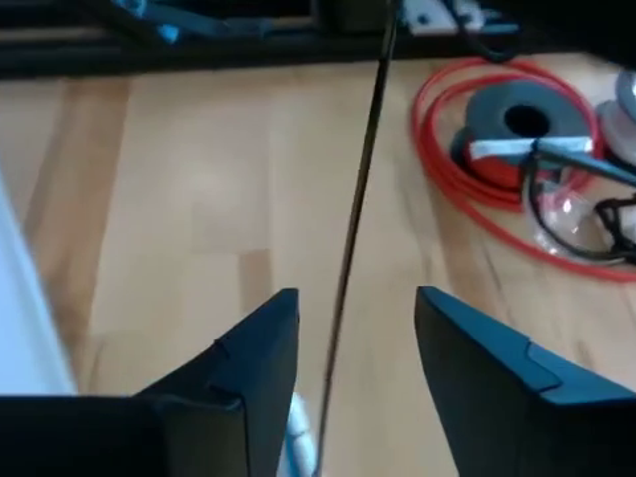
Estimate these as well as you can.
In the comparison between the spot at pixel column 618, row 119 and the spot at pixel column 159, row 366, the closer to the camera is the spot at pixel column 159, row 366.
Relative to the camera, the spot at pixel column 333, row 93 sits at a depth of 11 inches.
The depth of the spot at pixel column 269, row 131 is 11 inches.
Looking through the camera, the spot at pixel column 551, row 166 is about 8 inches away.
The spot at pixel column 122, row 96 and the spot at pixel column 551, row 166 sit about 10 inches from each other.
